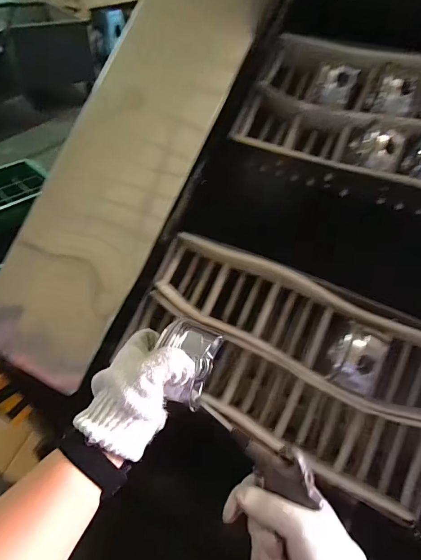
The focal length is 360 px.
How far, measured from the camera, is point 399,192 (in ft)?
1.771

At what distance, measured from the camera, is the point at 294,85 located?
2.179 ft

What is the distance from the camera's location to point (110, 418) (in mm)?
308

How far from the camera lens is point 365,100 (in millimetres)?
569

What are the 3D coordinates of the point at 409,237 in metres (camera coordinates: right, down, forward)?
(0.310, -0.066, 0.554)

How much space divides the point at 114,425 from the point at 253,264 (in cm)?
31.3

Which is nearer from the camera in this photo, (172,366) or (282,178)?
(172,366)

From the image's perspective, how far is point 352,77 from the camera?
55.2 cm

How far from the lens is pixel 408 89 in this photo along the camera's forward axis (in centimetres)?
53.6

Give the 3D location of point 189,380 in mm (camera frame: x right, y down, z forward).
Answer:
(-20, 97, 342)

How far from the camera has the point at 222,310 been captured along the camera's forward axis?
1.869 ft

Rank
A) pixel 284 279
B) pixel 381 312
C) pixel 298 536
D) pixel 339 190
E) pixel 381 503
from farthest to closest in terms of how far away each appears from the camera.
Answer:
pixel 339 190 → pixel 284 279 → pixel 381 312 → pixel 381 503 → pixel 298 536

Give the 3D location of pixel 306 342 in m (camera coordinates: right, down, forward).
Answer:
(0.140, 0.092, 0.514)

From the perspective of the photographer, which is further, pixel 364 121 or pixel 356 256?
pixel 356 256

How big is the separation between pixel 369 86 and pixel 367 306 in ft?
1.156

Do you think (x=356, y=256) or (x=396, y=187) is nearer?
(x=396, y=187)

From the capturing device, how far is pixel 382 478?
0.451 meters

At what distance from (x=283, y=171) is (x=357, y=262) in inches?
7.80

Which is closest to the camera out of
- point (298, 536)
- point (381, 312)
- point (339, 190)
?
point (298, 536)

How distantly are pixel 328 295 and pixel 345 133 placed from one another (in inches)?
10.22

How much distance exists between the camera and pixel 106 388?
1.060 ft

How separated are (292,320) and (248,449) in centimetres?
24.9

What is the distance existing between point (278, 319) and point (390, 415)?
0.643 feet
